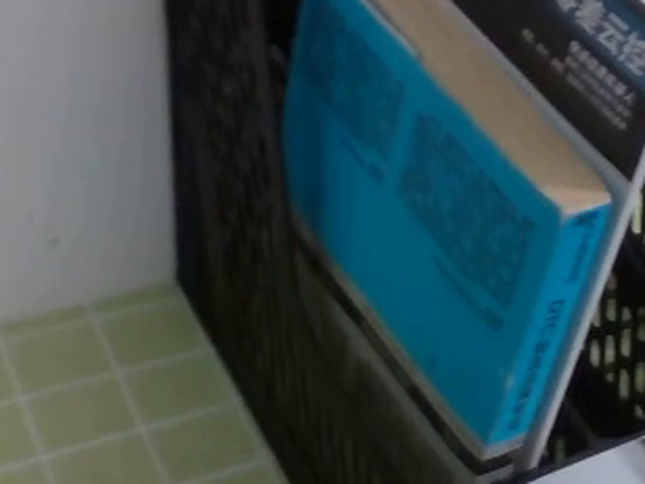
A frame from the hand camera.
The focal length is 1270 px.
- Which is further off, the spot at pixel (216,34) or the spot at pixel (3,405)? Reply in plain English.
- In this photo, of the spot at pixel (216,34) and the spot at pixel (3,405), the more distant one is the spot at pixel (3,405).
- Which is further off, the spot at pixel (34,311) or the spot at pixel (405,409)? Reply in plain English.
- In this photo, of the spot at pixel (34,311) and the spot at pixel (405,409), the more distant one is the spot at pixel (34,311).
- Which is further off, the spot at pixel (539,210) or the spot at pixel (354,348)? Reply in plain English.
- In this photo, of the spot at pixel (539,210) and the spot at pixel (354,348), the more distant one is the spot at pixel (354,348).
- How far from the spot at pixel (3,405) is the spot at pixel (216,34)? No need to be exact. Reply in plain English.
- The spot at pixel (3,405) lies at a distance from the spot at pixel (216,34) of about 9 inches.
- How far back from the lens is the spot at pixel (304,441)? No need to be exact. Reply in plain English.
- The depth of the spot at pixel (304,441) is 23 inches.
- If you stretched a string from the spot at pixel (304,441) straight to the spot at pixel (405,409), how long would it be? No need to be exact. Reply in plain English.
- As the crow flies, the spot at pixel (304,441) to the spot at pixel (405,409) is 4 inches.
